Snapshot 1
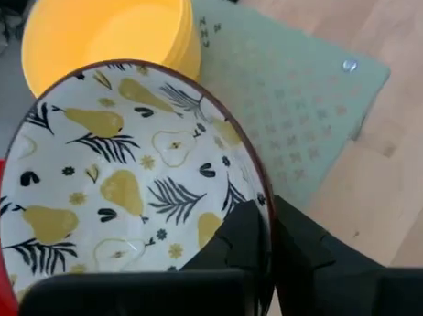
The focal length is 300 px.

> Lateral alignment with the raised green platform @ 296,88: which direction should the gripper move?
Right
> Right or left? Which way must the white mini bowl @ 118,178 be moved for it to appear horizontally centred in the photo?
Right
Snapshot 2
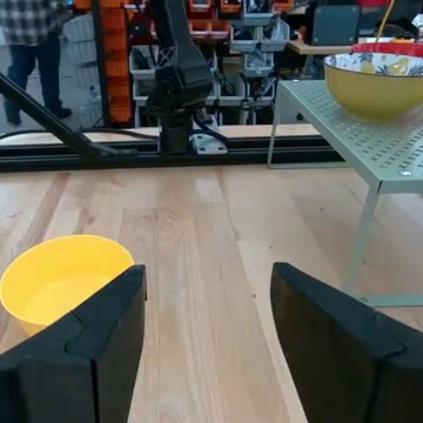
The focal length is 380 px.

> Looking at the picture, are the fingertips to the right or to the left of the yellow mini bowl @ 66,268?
Right
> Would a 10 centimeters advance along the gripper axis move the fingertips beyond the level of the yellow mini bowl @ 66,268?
No
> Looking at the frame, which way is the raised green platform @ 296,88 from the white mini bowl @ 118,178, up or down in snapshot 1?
Up
